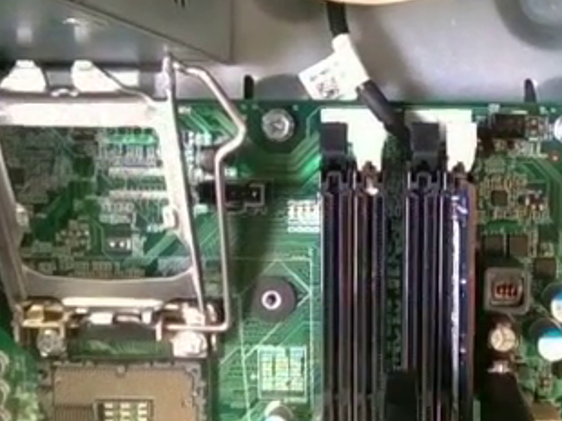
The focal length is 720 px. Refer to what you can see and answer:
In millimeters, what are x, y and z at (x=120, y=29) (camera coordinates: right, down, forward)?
(-26, -29, 121)

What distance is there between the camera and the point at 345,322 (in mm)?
173

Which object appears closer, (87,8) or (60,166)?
(87,8)

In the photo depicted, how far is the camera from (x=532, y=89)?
17.7cm

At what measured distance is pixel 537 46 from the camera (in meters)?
0.18

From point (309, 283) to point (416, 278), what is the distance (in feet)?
0.10

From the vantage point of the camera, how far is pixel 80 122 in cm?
16.1

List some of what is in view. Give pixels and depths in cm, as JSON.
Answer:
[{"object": "motherboard", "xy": [537, 182], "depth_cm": 17.1}, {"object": "ram", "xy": [450, 302], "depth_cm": 16.4}]

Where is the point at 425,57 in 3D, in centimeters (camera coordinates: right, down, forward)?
(3.7, -3.9, 18.0)

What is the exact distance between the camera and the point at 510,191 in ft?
0.56

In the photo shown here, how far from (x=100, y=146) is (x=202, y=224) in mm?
32

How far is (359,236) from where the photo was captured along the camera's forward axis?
0.17 metres

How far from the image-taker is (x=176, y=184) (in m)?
0.16

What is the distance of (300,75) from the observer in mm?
184

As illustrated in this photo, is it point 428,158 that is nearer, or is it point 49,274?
point 428,158

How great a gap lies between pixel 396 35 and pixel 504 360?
0.282 feet

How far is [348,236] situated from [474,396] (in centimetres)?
4.8
